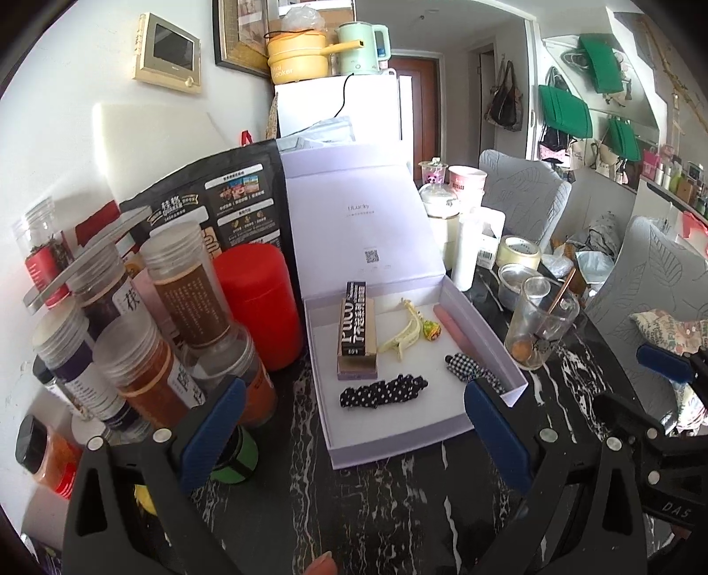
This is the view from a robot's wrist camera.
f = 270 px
<question>If I'm looking through this camera, how far away is the dark marble bench near 398,500 in mm? A rough figure will do.</question>
<answer>Approximately 213 mm.</answer>
<question>does the black dotted scrunchie near 383,392 exceed 500 mm in distance from the camera
Return a boolean.</question>
<answer>false</answer>
<question>For the pink stick near 454,325 and the pale lilac box near 487,336, whose distance to the camera is larger?</question>
<answer>The pink stick.</answer>
<question>Find the depth of the black pouch near 208,199. Use mm. A rough figure will do.</question>
<answer>Looks like 306 mm.</answer>
<question>Estimate depth: the spot at pixel 183,266. Use mm. A rough figure will do.</question>
<answer>Close to 180 mm.</answer>
<question>Checking: how far is the cream hair clip near 405,336 from the black tube carton near 354,323 in mm? A rough figure will do.</question>
<answer>Approximately 92 mm.</answer>
<question>What's the straight distance from the black pouch near 208,199 over to the small candy near 429,330 in mm? A rough figure will do.</question>
<answer>~348 mm</answer>
<question>Guess how far the cream hair clip near 405,336 is from the lens. Use mm. A rough figure will do.</question>
<answer>362 mm or so.</answer>
